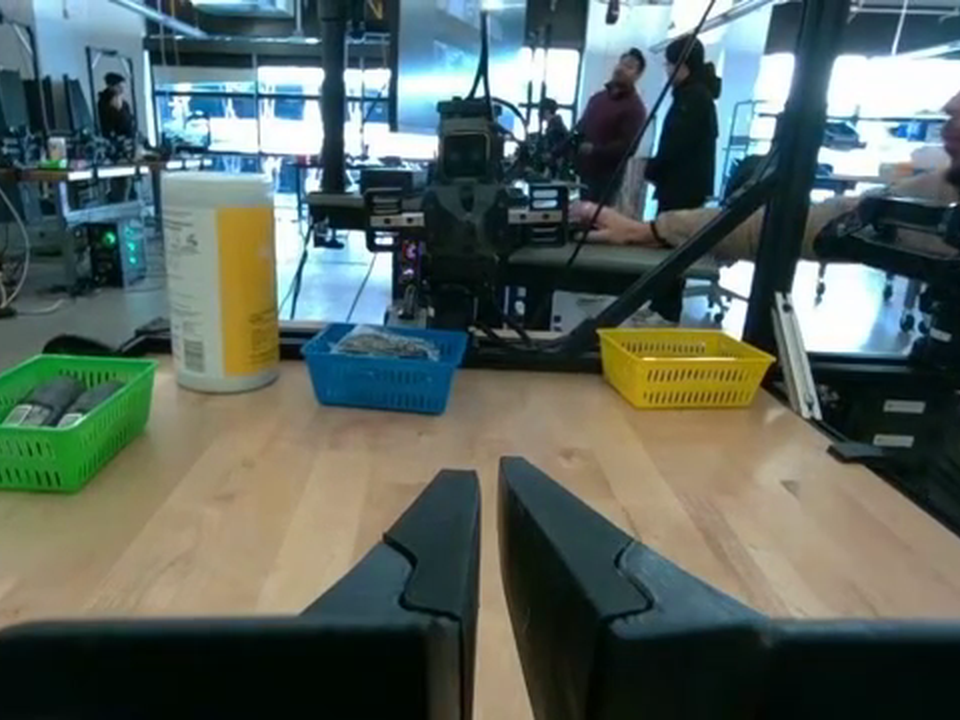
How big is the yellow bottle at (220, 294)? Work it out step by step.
Physical size ≈ 20.7 cm
Endpoints: (216, 173), (224, 393)
Size in pixels = √((224 − 216)² + (393 − 173)²) = 220 px
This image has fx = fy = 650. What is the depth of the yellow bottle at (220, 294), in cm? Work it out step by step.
Distance = focal length × physical size ÷ size in pixels = 650 × 20.7 ÷ 220 = 61.2 cm
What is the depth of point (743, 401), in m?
0.646
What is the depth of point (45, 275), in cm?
395.9
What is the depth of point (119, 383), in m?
0.552
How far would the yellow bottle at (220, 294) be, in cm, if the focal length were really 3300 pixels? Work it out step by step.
Distance = focal length × physical size ÷ size in pixels = 3300 × 20.7 ÷ 220 = 310.5 cm
